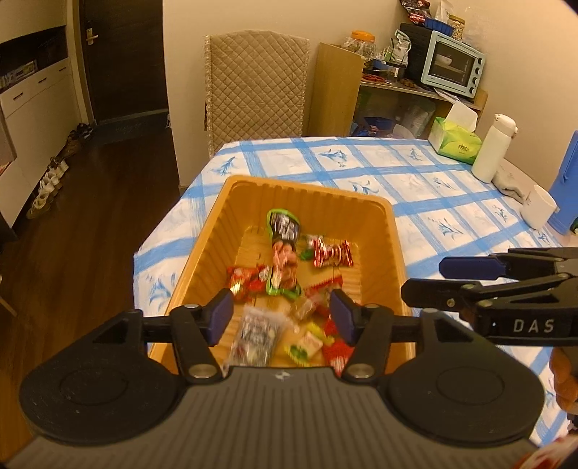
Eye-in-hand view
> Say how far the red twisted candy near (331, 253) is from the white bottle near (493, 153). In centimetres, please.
About 53.7 centimetres.
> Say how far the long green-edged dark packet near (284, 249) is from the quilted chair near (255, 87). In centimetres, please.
About 91.6 centimetres.
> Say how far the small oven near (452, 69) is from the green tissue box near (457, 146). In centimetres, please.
About 85.0 centimetres.
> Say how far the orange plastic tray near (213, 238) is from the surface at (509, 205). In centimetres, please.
About 66.9 centimetres.
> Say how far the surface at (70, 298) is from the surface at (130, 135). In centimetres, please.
About 165.4 centimetres.
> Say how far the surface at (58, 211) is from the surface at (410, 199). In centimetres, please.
About 195.0 centimetres.
